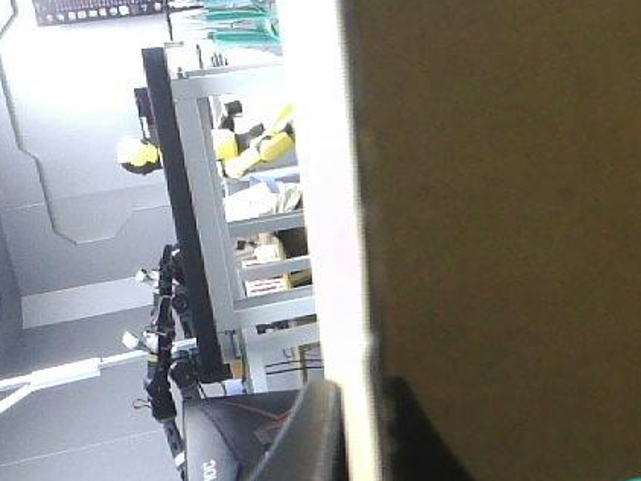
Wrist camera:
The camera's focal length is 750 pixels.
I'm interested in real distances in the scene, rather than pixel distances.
The point at (41, 445) and the point at (46, 318) are 0.87 m apart.
The estimated depth of the point at (104, 168) from the camera is 4.27 m.
The actual distance between the point at (104, 168) and the point at (41, 119) is close to 0.40 m.
In this image, the depth of the point at (41, 445) is roughly 3.89 m.
The point at (46, 318) sits 4.52 m from the camera.
